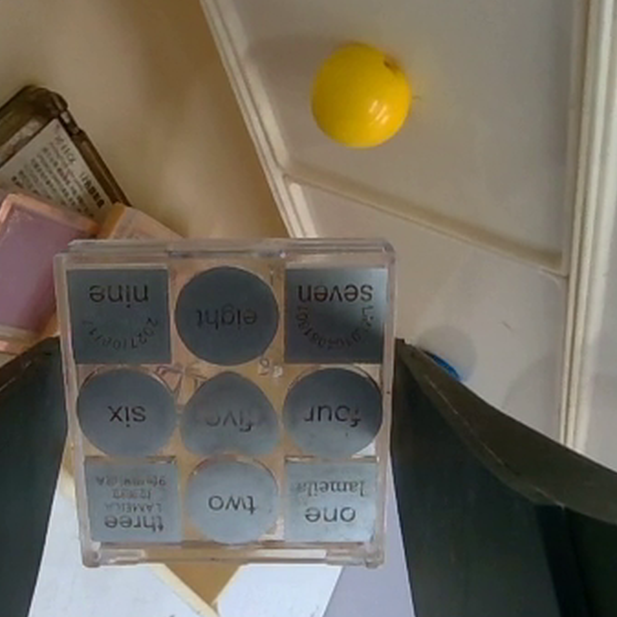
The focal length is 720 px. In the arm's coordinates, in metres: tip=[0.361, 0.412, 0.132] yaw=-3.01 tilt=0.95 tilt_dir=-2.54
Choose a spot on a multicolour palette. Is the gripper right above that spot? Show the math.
Multicolour palette: pixel (227, 363)
Spot straight below the gripper: (228, 354)
Error right in the image ≈ -0.013 m
Error up in the image ≈ 0.010 m
Image right, in the arm's axes = (cos(yaw), sin(yaw)) = (cos(-3.01), sin(-3.01)) = (-0.991, -0.131)
Image up, in the arm's axes = (-sin(yaw), cos(yaw)) = (0.131, -0.991)
Move = error right · image right + error up · image up = -0.013 · (-0.991, -0.131) + 0.010 · (0.131, -0.991) = (0.014, -0.008) m
New position = tip + move = (0.361, 0.412) + (0.014, -0.008) = (0.375, 0.404) m
Distance to move = √(0.014² + (-0.008)²) = 0.016 m
Lined up (within 0.02 m)? 0.016 < 0.02, so yes
